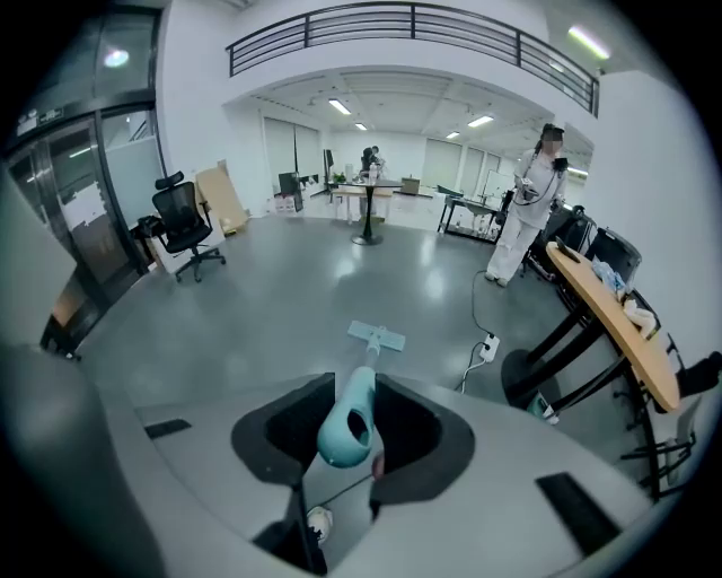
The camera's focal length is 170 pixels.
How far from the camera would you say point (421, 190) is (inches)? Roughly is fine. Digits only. 267
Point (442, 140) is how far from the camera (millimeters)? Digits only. 5421
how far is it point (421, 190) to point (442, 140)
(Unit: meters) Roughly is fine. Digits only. 2.42
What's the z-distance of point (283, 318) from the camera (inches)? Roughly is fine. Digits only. 43
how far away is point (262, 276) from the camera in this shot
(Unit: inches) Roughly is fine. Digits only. 58
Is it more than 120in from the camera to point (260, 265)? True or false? False.
